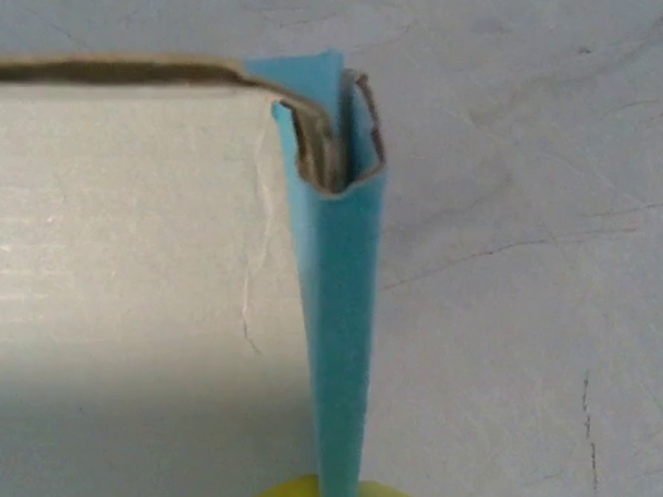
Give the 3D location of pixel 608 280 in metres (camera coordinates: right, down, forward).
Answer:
(0.091, 0.011, 0.192)

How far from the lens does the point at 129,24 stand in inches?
7.23

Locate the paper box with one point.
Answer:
(337, 321)

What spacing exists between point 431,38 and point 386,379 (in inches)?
4.44

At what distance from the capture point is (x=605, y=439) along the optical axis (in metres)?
0.181

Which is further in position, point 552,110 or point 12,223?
point 552,110

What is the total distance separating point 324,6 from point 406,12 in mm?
27

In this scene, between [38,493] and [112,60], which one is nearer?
[38,493]

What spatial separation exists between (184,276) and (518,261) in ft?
0.340

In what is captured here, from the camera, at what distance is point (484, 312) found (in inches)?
7.20

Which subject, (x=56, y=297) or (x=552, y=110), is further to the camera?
(x=552, y=110)

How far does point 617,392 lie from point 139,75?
0.177m

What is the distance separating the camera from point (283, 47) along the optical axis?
0.624 feet

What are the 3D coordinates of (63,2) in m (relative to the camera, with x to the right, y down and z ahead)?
(-0.081, -0.074, 0.182)

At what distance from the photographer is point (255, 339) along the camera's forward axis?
169 mm

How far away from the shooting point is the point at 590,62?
0.208m

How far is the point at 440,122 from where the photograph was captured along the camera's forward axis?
19.4 cm

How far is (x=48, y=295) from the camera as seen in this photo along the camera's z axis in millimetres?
163
